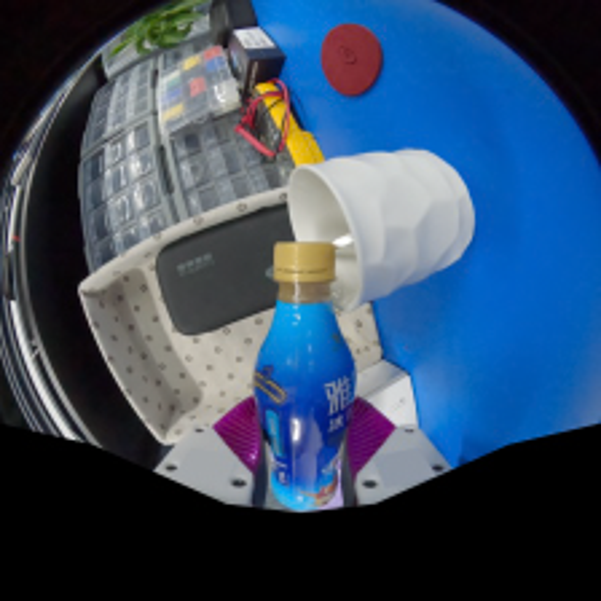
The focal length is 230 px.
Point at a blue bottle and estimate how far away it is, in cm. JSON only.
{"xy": [304, 376], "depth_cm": 8.8}
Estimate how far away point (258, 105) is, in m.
0.236
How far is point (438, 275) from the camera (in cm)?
16.4
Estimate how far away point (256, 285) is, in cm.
25.0
